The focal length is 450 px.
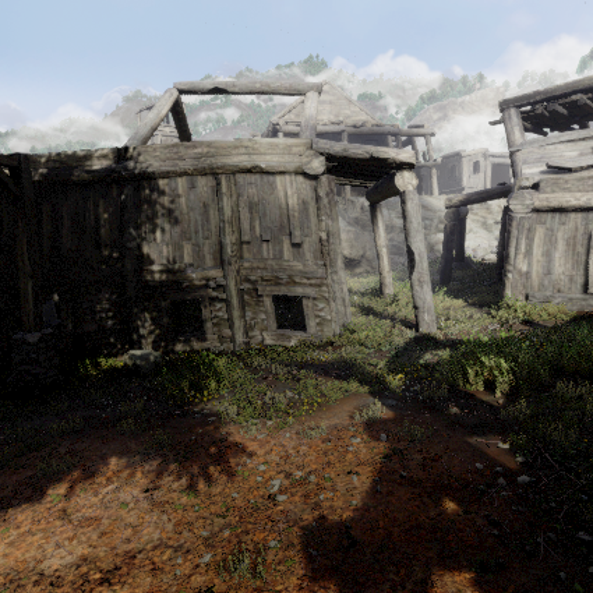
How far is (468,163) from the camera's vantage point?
3459cm

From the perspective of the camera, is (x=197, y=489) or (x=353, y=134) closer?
(x=197, y=489)

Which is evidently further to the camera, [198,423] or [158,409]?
[158,409]

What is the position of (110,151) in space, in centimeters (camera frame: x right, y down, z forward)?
(-451, -354, 1053)

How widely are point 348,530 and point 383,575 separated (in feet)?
1.97

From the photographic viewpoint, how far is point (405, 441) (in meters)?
5.59

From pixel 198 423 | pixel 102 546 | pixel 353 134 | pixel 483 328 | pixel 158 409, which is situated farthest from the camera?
pixel 353 134

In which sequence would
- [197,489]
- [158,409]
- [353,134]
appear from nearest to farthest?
[197,489]
[158,409]
[353,134]

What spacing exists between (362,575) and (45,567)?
272cm

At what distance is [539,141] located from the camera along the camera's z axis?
41.2ft

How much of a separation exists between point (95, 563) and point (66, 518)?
94cm

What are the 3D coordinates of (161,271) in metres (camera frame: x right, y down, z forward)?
(-3.27, -0.63, 10.66)

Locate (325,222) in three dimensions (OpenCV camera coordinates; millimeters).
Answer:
(679, -1772, 10462)

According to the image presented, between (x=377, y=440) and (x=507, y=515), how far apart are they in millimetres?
1823

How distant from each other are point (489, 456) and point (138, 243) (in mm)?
8688

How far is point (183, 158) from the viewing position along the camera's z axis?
34.4 feet

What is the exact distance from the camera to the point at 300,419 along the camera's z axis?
6.54 metres

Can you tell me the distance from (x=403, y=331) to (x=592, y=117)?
10.7 m

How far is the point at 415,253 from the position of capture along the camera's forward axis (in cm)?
1053

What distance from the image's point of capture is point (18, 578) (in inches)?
152

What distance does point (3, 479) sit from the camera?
562cm

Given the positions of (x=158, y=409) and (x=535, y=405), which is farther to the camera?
(x=158, y=409)

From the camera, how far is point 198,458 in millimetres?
5671
